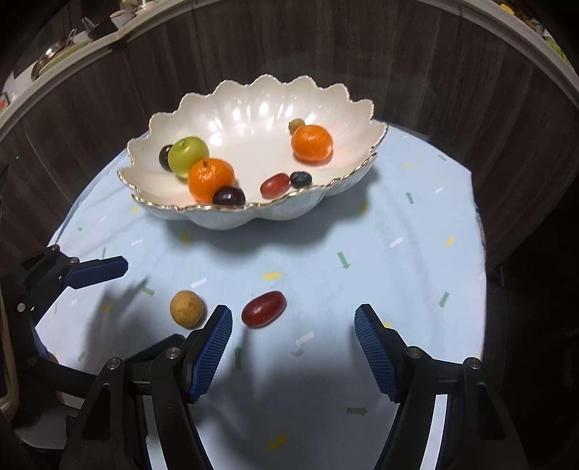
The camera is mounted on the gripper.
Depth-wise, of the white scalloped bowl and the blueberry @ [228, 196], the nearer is the blueberry.
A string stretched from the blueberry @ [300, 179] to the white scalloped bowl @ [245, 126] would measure 159 millimeters.
